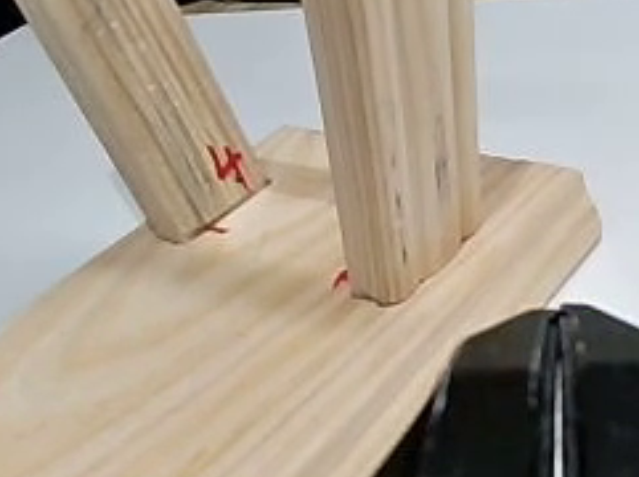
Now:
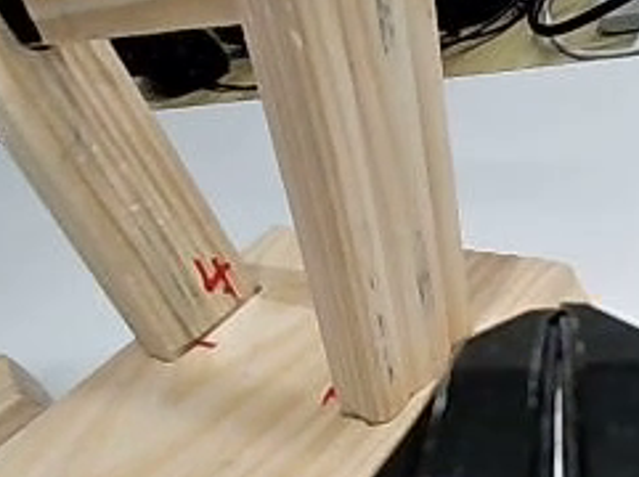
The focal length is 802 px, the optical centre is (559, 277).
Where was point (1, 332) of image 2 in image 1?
[9, 220]
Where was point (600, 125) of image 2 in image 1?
[613, 50]
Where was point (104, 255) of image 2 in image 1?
[120, 133]
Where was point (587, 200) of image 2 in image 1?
[597, 119]
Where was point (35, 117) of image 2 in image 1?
out of view
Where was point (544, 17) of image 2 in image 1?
out of view
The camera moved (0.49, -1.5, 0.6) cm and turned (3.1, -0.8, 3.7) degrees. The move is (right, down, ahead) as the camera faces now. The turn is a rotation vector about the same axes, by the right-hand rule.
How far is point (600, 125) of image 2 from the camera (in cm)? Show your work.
Same point in image 1: (613, 50)
Lens distortion: small
With the camera's turn undone = (613, 50) rotated by (-3.1, 0.8, -3.7) degrees = (610, 93)
Disparity in y = 93 - 125 = -32 px
Pixels from centre = 93 - 277 = -184 px
Depth = (focal length × move down - pixels from centre × move ahead) / disparity = (802 × (-1.5) - (-184) × 0.6) / (-32) = (-1203 - (-110.4)) / (-32) = -1092.6 / (-32) = 34.1 cm
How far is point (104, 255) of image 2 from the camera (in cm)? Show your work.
Same point in image 1: (120, 133)
Lens distortion: small
With the camera's turn undone = (120, 133) rotated by (-3.1, 0.8, -3.7) degrees = (131, 206)
Disparity in y = 206 - 255 = -49 px
Pixels from centre = 206 - 277 = -71 px
Depth = (focal length × move down - pixels from centre × move ahead) / disparity = (802 × (-1.5) - (-71) × 0.6) / (-49) = (-1203 - (-42.6)) / (-49) = -1160.4 / (-49) = 23.7 cm
